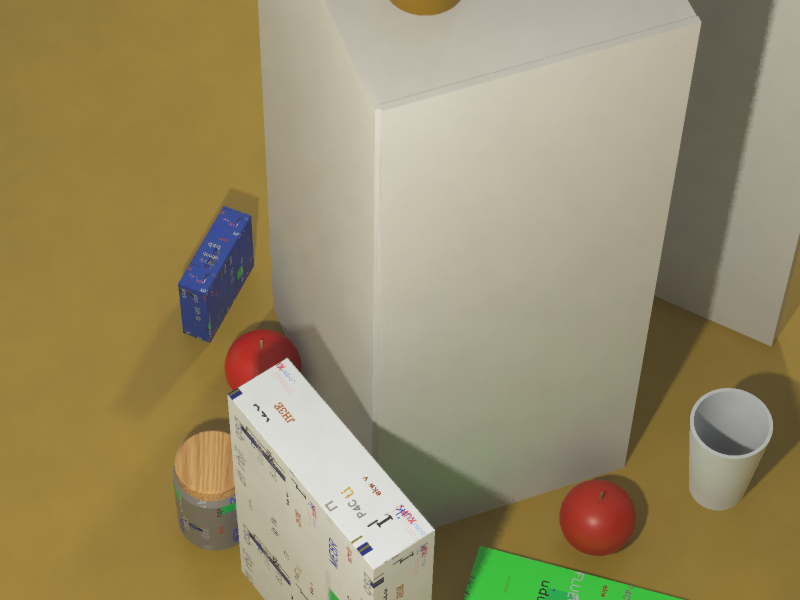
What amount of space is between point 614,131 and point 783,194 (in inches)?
13.66

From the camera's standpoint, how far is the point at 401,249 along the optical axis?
169.7cm

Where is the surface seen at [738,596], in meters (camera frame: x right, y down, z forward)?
(0.275, 0.241, 2.010)

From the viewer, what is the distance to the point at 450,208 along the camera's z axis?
1679 millimetres

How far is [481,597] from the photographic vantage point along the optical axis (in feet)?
6.528

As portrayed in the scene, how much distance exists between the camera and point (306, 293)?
1.989 metres

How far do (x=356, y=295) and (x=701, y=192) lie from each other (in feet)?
1.231

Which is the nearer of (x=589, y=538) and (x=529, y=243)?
(x=529, y=243)

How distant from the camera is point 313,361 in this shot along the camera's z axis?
6.718ft

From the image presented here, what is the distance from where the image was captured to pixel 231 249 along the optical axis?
82.95 inches

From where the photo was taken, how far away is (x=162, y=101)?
229.4cm

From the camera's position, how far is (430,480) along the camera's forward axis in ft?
6.480

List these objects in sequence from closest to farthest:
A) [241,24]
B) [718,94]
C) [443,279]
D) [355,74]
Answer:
[355,74] < [443,279] < [718,94] < [241,24]

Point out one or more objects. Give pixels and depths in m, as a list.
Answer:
- jar [206,491]: 1.950 m

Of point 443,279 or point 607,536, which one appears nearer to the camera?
point 443,279

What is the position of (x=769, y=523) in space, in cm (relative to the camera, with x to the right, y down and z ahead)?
(30.6, 18.5, 204.9)

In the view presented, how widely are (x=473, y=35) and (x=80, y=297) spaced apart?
67.5 centimetres

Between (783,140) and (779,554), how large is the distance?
349mm
